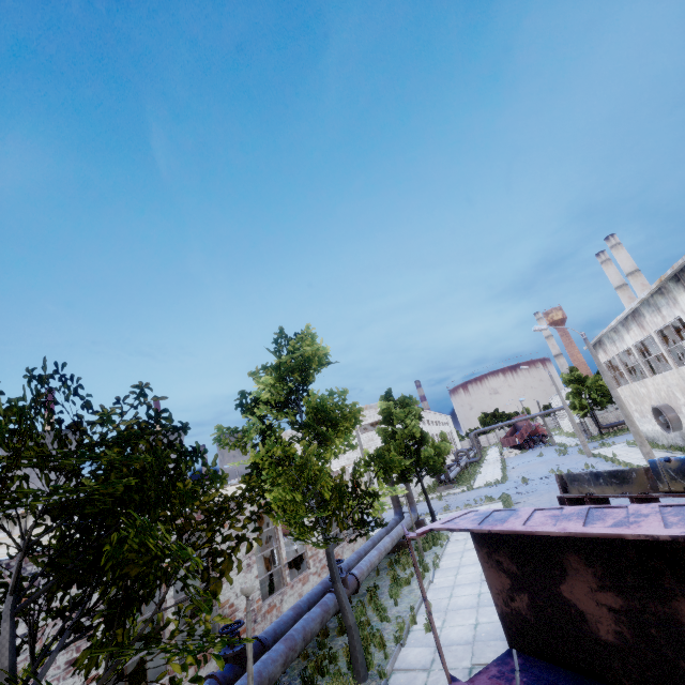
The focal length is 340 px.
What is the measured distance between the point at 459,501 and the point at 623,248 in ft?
210

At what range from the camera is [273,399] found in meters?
11.2

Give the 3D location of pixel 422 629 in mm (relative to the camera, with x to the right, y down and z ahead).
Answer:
(2385, 8594, 10242)

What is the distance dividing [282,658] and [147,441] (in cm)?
762

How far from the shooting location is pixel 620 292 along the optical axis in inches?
2739

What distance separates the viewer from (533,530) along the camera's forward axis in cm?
591

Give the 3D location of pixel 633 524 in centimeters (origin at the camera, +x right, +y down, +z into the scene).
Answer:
(419, 263, 494)

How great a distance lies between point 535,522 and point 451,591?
319 inches

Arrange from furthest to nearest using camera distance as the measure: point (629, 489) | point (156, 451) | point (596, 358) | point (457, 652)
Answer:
1. point (596, 358)
2. point (629, 489)
3. point (457, 652)
4. point (156, 451)

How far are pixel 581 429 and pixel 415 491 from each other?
1275 inches

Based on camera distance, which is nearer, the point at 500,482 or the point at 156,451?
the point at 156,451

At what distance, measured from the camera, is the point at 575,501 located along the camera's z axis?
38.4ft

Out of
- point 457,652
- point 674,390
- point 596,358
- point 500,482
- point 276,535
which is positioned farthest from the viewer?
point 500,482

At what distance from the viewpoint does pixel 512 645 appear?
802 cm

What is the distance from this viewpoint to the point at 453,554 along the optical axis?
52.9ft

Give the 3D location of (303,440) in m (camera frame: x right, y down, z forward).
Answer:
(-1.05, 2.63, 9.20)

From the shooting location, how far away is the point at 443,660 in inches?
296

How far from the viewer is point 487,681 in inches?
284

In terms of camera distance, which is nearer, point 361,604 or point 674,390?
point 361,604

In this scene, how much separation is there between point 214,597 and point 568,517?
5.89 metres

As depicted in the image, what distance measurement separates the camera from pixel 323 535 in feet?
31.9

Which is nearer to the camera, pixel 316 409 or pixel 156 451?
pixel 156 451

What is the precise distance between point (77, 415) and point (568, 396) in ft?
188
